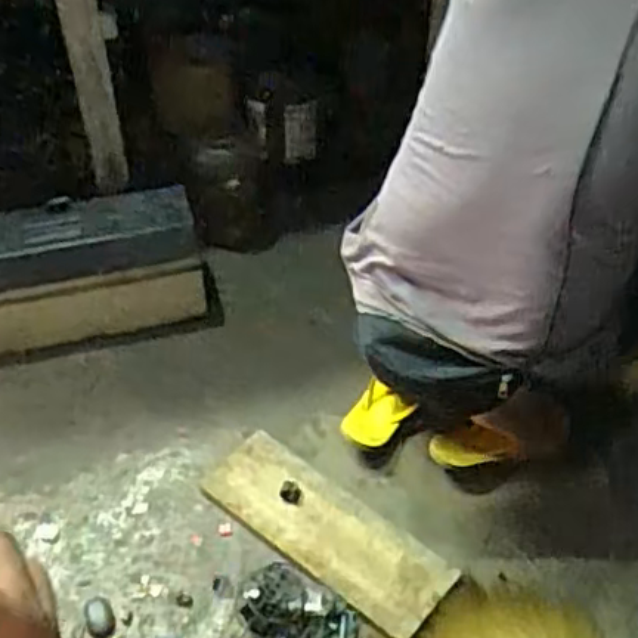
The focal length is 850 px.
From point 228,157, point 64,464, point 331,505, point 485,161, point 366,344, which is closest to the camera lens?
point 485,161

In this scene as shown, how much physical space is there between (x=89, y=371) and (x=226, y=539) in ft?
1.517

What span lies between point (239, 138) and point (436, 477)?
2.730ft

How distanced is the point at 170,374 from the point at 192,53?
0.639 m

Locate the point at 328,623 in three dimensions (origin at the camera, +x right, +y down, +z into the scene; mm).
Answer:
(14, 444, 1215)

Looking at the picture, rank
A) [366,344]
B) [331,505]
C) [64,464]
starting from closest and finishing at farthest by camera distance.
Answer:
[366,344], [331,505], [64,464]

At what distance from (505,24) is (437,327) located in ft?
1.277

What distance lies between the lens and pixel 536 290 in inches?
43.45

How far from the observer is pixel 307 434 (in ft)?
4.770

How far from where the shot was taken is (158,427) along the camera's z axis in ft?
4.946

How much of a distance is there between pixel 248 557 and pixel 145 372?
1.425 feet

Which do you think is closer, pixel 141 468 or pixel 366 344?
pixel 366 344

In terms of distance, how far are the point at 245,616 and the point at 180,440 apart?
0.361m

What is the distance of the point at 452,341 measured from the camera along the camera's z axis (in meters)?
1.166

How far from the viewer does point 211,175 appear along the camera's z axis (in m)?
1.899

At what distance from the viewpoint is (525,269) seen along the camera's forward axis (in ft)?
3.611

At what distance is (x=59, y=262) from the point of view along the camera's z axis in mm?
1540

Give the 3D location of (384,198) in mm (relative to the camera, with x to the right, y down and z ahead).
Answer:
(93, -169, 1226)

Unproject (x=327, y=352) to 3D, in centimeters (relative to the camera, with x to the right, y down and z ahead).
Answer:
(1.7, 7.1, 181.7)

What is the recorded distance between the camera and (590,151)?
99.7 cm

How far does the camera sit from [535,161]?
3.297ft

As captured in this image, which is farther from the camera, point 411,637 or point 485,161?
point 411,637

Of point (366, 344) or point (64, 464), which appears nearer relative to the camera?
point (366, 344)
